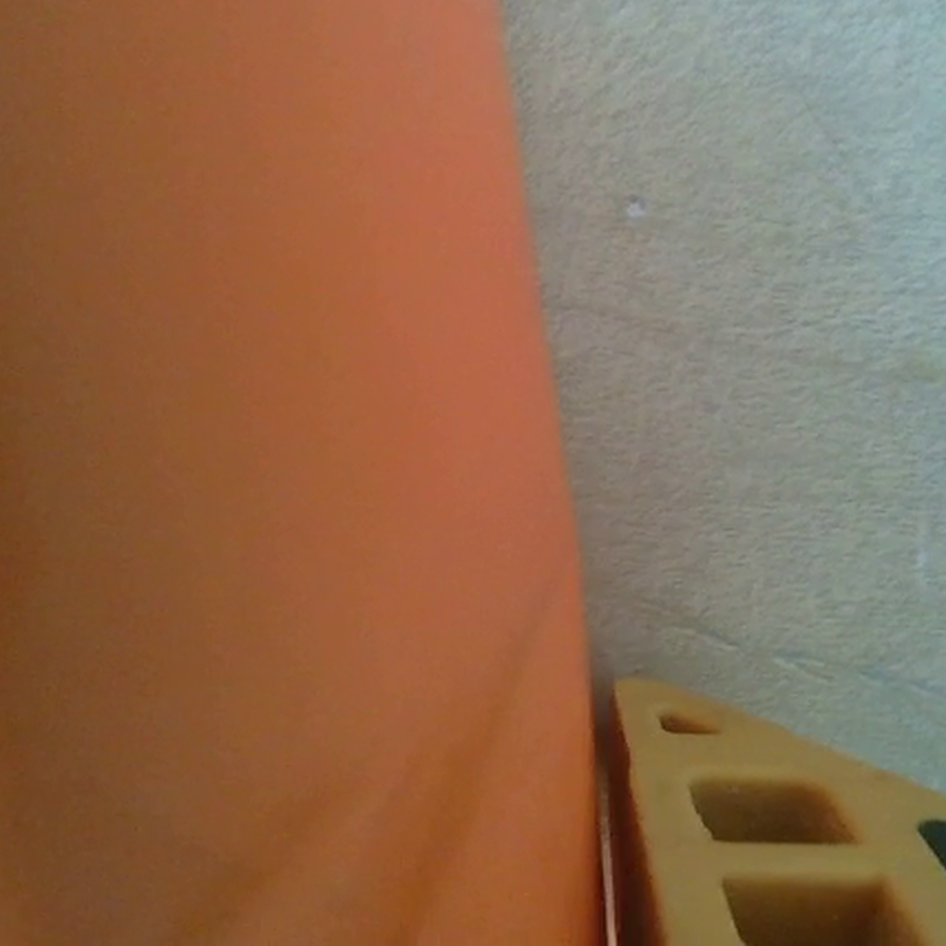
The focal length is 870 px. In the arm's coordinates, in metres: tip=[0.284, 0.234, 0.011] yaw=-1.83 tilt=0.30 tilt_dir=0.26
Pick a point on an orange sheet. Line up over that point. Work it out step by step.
Orange sheet: pixel (213, 531)
Where the gripper would land: (560, 724)
Error right in the picture ≈ -0.015 m
Error up in the picture ≈ 0.034 m
Picture right, in the arm's axes = (cos(yaw), sin(yaw)) = (cos(-1.83), sin(-1.83)) = (-0.256, -0.967)
Picture up, in the arm's axes = (-sin(yaw), cos(yaw)) = (0.967, -0.256)
Move = error right × picture right + error up × picture up = -0.015 × (-0.256, -0.967) + 0.034 × (0.967, -0.256) = (0.037, 0.006) m
New position = tip + move = (0.284, 0.234) + (0.037, 0.006) = (0.321, 0.240) m
Length of the move = √(0.037² + 0.006²) = 0.037 m
Lined up before moving (within 0.02 m)? 0.037 ≥ 0.02, so no
